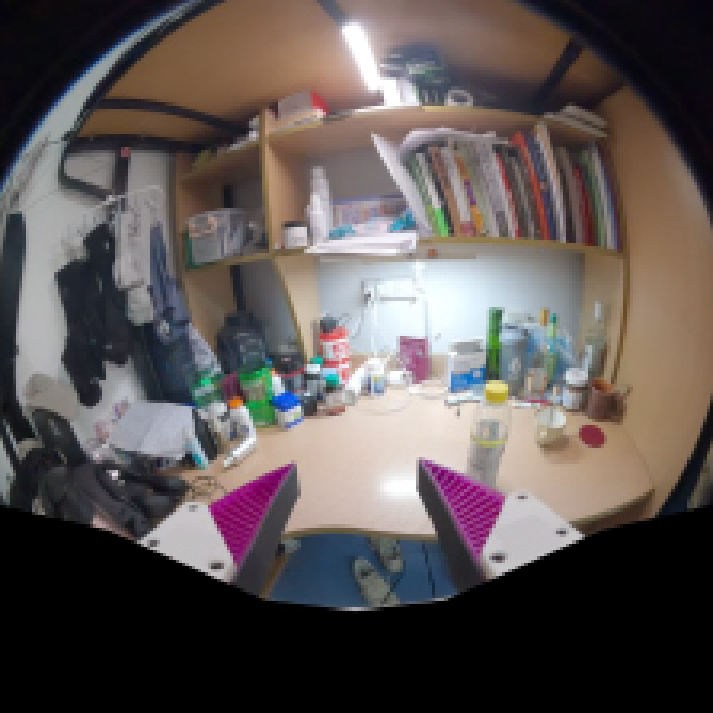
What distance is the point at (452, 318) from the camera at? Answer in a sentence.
The camera is 102.9 centimetres from the point at (452, 318).
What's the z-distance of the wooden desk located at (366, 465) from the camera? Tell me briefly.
Looks like 60.0 centimetres.
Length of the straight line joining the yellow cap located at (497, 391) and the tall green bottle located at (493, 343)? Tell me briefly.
About 50.1 centimetres.
